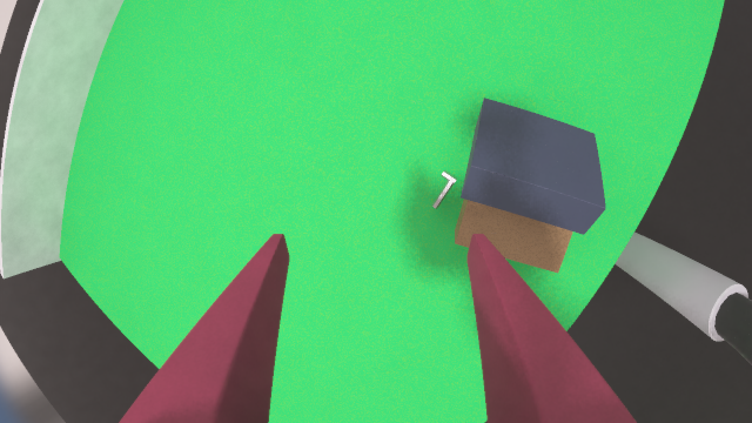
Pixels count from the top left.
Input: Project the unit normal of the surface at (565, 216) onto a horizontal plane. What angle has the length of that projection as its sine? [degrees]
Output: 44
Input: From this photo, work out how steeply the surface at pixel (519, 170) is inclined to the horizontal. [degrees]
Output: 46
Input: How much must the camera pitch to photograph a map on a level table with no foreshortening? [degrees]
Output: 15
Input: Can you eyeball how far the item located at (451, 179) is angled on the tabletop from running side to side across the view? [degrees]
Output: 58
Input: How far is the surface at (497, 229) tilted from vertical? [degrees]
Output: 90
